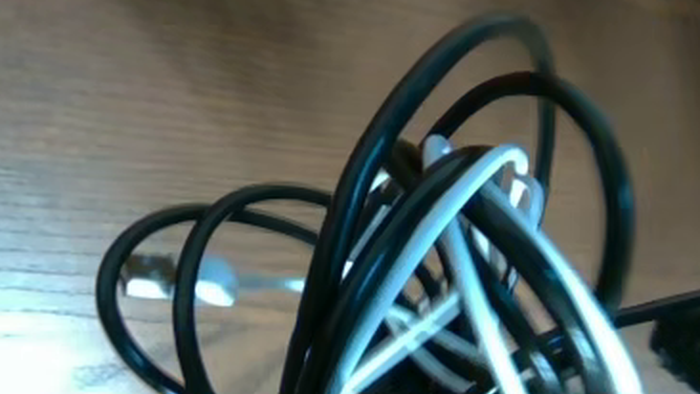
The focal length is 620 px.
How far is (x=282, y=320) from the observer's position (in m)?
0.29

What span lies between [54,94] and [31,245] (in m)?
0.06

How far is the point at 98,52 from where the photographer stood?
0.754 feet

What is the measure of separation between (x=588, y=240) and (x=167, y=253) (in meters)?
0.27

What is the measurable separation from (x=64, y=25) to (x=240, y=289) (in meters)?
0.13

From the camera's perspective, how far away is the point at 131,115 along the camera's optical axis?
0.24 m

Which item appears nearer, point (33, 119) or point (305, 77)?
point (33, 119)

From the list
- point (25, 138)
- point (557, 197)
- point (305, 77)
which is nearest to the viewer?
point (25, 138)

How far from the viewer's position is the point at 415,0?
0.30 meters

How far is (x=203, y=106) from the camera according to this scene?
25.6 cm

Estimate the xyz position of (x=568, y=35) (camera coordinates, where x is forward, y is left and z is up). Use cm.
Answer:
(35.7, -11.7, 8.7)

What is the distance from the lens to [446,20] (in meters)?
0.31

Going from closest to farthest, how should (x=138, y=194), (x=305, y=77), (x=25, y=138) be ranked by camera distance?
(x=25, y=138)
(x=138, y=194)
(x=305, y=77)

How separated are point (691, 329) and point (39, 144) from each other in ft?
0.77

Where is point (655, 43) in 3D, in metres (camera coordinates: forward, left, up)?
(0.397, -0.180, 0.091)

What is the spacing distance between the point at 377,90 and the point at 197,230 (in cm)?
10.8

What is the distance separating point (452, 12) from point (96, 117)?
0.17 metres

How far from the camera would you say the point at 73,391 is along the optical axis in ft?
0.81

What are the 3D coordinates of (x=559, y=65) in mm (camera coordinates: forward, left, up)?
(358, -113, 71)

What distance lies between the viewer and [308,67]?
0.912 feet

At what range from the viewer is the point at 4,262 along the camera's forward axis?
224 mm

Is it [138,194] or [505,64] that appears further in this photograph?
[505,64]

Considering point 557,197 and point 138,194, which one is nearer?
point 138,194
